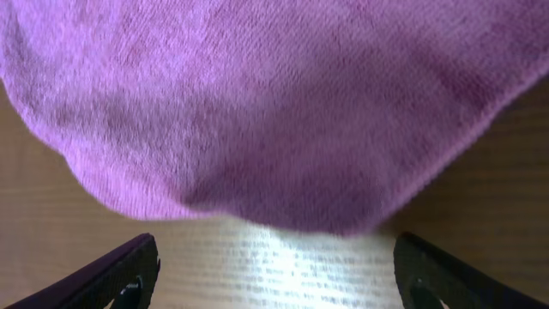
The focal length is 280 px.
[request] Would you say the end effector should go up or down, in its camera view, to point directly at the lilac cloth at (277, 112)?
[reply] up
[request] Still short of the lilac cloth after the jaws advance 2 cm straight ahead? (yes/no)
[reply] Yes.
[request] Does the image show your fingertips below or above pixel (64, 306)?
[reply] Above.
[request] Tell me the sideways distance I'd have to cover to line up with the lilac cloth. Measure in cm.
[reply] right by 0.2
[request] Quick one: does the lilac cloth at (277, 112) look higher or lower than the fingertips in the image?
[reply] Higher.
